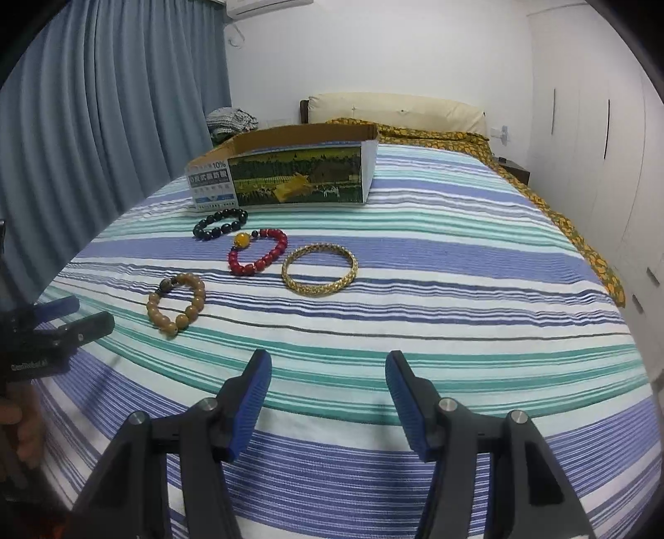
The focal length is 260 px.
<question>Find the distance between the pillow seen at (394, 110) and the camera. Answer in m. Tell me briefly.</question>
<answer>Roughly 1.781 m from the viewpoint.</answer>
<question>Find the distance between point (438, 300) and the camera. Answer in m. Tell me briefly.</question>
<answer>Roughly 0.182 m from the viewpoint.</answer>
<question>Find the distance between the striped sheet seen at (456, 290) and the camera. Answer in m. Tell me briefly.</question>
<answer>Roughly 0.188 m from the viewpoint.</answer>
<question>Find the distance between the open cardboard box seen at (286, 166) and the camera. Answer in m. Tell me briefly.</question>
<answer>Roughly 0.302 m from the viewpoint.</answer>
<question>Find the distance between point (130, 282) and the camera. Answer in m. Tell me briefly.</question>
<answer>Roughly 0.237 m from the viewpoint.</answer>
<question>Find the distance between point (277, 324) and the camera. Answer in m. Tell me briefly.</question>
<answer>Roughly 0.179 m from the viewpoint.</answer>
<question>Find the depth of point (262, 273). Answer in m. Answer in a sentence.</question>
<answer>It's about 0.228 m away.</answer>
